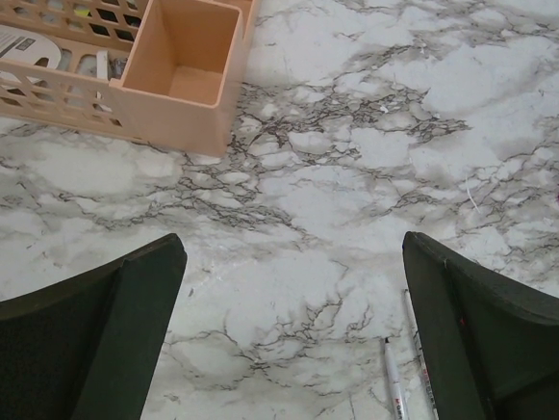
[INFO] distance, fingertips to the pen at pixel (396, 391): 20.8 centimetres
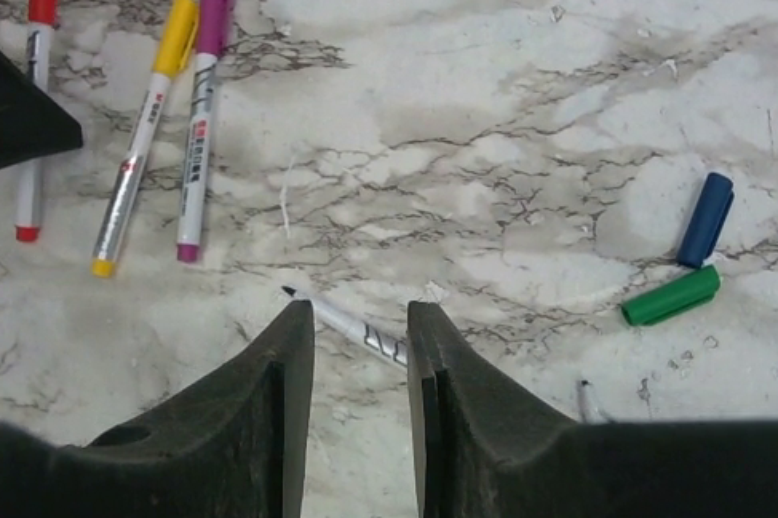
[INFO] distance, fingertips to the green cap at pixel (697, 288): 17.9 centimetres
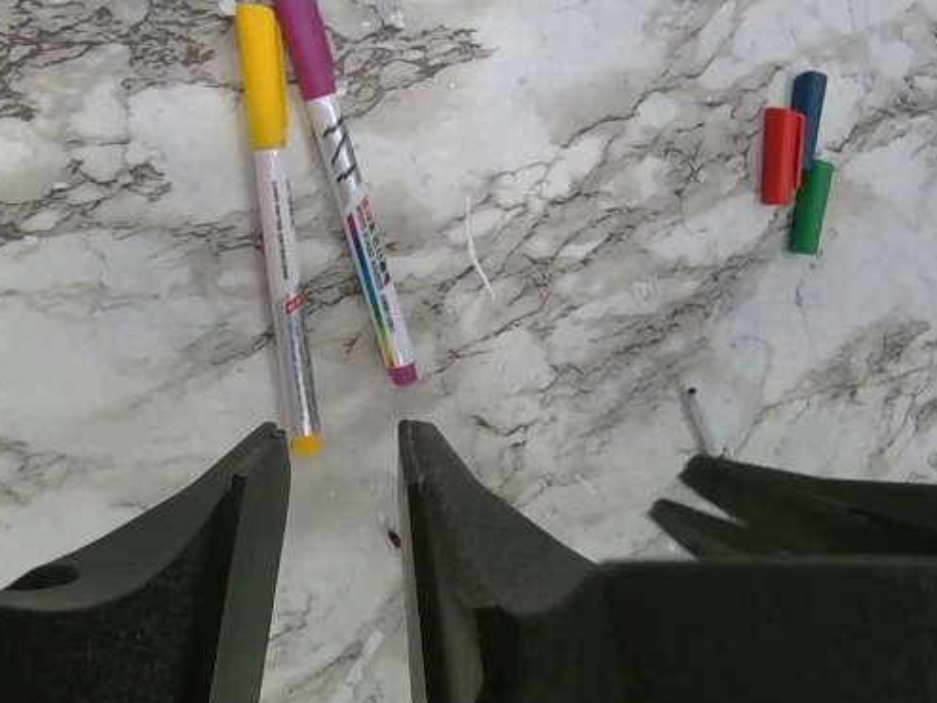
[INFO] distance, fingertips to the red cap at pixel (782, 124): 27.0 centimetres
